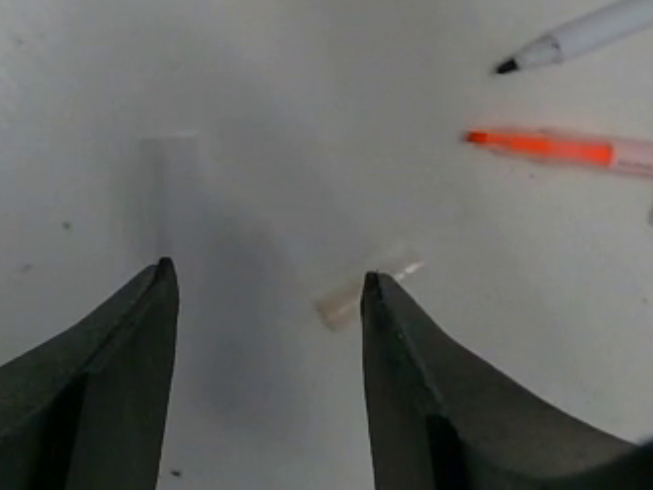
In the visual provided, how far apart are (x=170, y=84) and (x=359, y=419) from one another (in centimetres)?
11.8

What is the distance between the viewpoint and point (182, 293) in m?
0.21

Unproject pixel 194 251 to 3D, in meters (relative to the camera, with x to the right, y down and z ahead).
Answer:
(-0.036, 0.002, 0.211)

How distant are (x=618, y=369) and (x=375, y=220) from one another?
0.354 ft

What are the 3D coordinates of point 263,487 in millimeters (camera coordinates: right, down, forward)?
(-20, 74, 245)

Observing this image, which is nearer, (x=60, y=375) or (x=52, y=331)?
(x=60, y=375)

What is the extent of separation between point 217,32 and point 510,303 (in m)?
0.12

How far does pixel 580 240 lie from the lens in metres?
0.25

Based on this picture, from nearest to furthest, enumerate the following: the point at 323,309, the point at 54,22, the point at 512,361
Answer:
the point at 54,22 → the point at 323,309 → the point at 512,361

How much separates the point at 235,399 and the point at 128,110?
9.1 centimetres

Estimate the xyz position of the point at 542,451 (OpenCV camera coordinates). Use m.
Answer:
(0.019, 0.018, 0.070)

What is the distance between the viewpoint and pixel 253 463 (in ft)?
0.79

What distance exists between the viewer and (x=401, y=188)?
8.75 inches

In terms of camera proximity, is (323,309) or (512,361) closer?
(323,309)

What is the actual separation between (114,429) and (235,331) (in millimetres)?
127

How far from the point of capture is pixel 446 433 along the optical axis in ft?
0.25

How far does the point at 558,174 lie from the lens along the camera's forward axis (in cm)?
23.6

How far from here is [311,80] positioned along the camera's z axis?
20.4cm

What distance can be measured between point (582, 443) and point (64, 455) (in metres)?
0.05

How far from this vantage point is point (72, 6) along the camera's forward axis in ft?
0.59

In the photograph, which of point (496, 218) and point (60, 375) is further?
point (496, 218)

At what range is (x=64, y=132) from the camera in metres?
0.19

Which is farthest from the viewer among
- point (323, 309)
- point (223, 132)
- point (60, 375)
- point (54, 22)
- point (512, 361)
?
point (512, 361)
